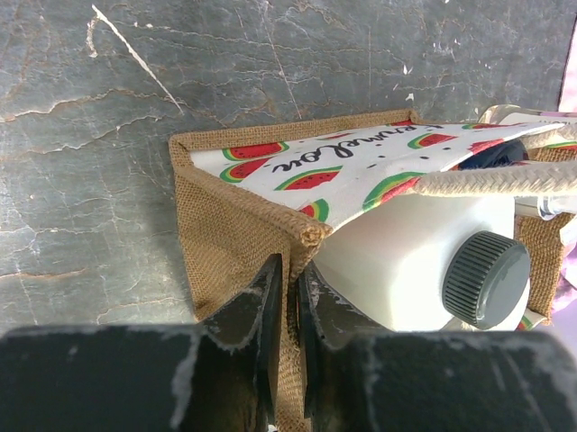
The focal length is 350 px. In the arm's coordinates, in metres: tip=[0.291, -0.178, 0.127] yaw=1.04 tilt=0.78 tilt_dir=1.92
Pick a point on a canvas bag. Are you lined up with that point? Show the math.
Canvas bag: at (231, 229)
Going straight down, the gripper lands at: (199, 201)
Offset right in the image ~ -0.010 m, after correcting for the viewing angle (in raw pixels, the point is right of the landing spot)
Offset up in the image ~ 0.006 m, after correcting for the viewing angle (in raw pixels, the point is below the landing spot)
Image right, in the arm's axes = (cos(yaw), sin(yaw)) = (cos(1.04), sin(1.04)) = (0.506, 0.862)
Image up, in the arm's axes = (-sin(yaw), cos(yaw)) = (-0.862, 0.506)
Move = offset right * image right + offset up * image up = -0.010 * (0.506, 0.862) + 0.006 * (-0.862, 0.506) = (-0.010, -0.006) m
New position = tip + move = (0.291, -0.178) + (-0.010, -0.006) = (0.281, -0.184) m
Distance to move = sqrt((-0.010)**2 + (-0.006)**2) = 0.012 m
Lined up (within 0.02 m)? 0.012 < 0.02, so yes
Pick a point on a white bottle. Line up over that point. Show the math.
White bottle: at (388, 260)
Going straight down, the gripper lands at: (199, 201)
Offset right in the image ~ 0.015 m
Offset up in the image ~ 0.011 m, after correcting for the viewing angle (in raw pixels, the point is below the landing spot)
Image right, in the arm's axes = (cos(yaw), sin(yaw)) = (cos(1.04), sin(1.04)) = (0.506, 0.862)
Image up, in the arm's axes = (-sin(yaw), cos(yaw)) = (-0.862, 0.506)
Move = offset right * image right + offset up * image up = 0.015 * (0.506, 0.862) + 0.011 * (-0.862, 0.506) = (-0.002, 0.018) m
New position = tip + move = (0.291, -0.178) + (-0.002, 0.018) = (0.289, -0.160) m
Distance to move = sqrt((-0.002)**2 + 0.018**2) = 0.018 m
Already lined up (within 0.02 m)? 0.018 < 0.02, so yes
